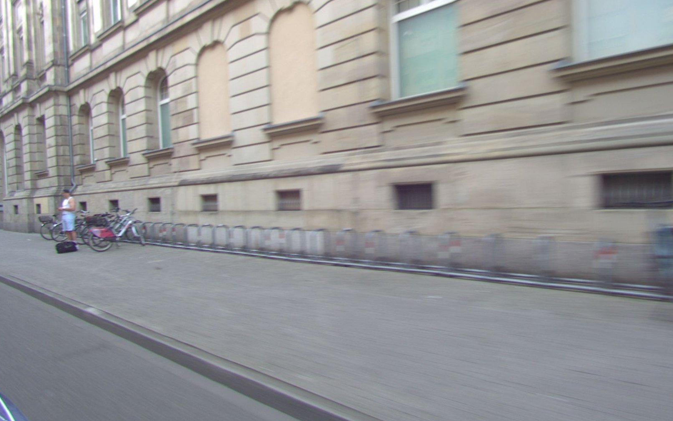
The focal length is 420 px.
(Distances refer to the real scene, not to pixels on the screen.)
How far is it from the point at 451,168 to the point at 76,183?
1895cm

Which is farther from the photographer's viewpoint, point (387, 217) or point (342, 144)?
point (342, 144)

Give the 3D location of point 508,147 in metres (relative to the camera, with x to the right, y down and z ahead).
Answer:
(2.72, -0.97, 6.56)

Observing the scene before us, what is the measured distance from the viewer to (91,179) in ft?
60.6

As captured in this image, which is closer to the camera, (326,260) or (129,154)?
(326,260)

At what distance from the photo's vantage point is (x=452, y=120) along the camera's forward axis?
7418 mm

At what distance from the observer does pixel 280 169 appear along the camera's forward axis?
1009cm

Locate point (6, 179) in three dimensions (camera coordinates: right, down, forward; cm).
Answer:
(-2125, -197, 2661)

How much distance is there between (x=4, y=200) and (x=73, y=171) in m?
8.29

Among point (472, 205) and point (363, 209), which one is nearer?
point (472, 205)

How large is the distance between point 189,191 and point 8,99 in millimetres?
19397

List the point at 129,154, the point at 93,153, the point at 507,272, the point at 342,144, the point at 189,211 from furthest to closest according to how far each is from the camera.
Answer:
the point at 93,153 → the point at 129,154 → the point at 189,211 → the point at 342,144 → the point at 507,272

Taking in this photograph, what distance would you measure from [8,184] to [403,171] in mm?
26447

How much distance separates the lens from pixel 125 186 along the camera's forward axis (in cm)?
1582

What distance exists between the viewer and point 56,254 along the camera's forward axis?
1216 centimetres

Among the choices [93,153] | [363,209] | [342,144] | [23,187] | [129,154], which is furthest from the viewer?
[23,187]

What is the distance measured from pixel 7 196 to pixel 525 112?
28.6 m

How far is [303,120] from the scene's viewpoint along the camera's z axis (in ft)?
31.2

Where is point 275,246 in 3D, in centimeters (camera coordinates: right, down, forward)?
(-146, 82, 989)

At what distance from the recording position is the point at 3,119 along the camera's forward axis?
24149 mm

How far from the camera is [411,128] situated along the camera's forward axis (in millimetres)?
7942

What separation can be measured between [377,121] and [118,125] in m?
13.4

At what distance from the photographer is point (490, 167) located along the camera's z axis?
6.66m
